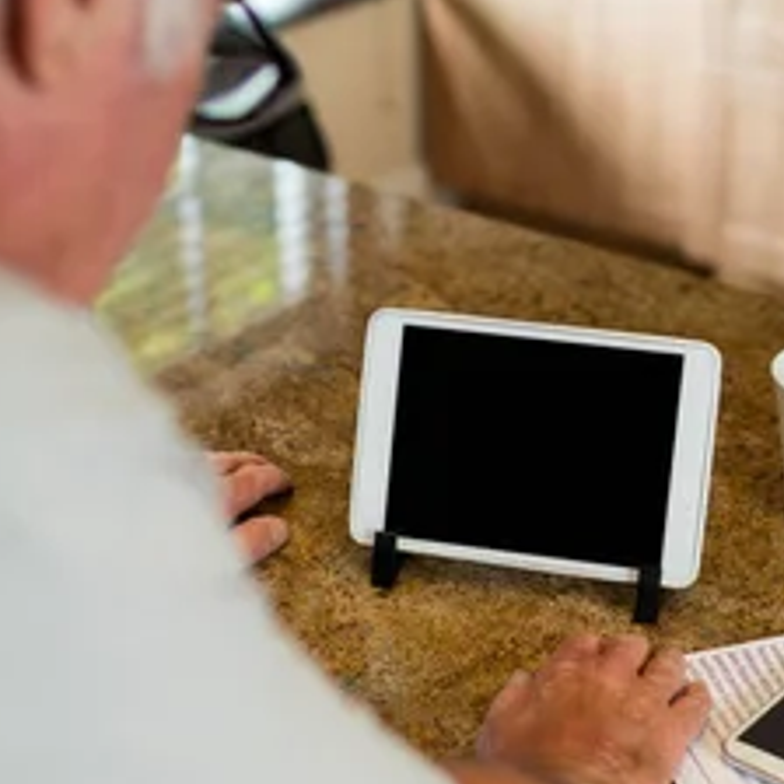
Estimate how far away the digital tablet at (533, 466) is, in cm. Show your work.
Opposite edges: (356, 424), (713, 464)
Physical size: about 21.4 cm
Apparent size = sqrt((713 - 356)^2 + (464 - 424)^2) = 359 px
Focal length: about 1960 px
Depth = focal length * physical size / apparent size = 1960 * 21.4 / 359 = 116.8 cm
